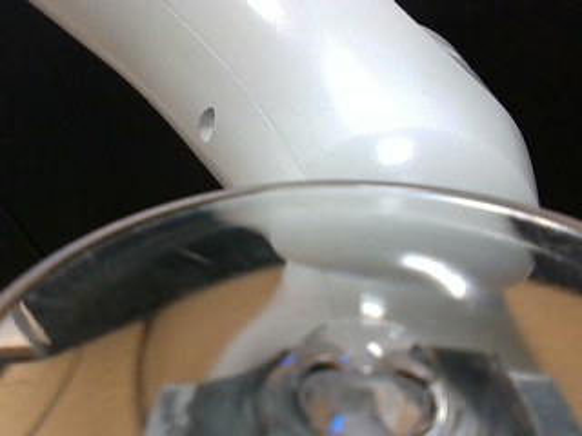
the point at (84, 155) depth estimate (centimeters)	57
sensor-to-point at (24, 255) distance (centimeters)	63
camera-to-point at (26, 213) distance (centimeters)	61
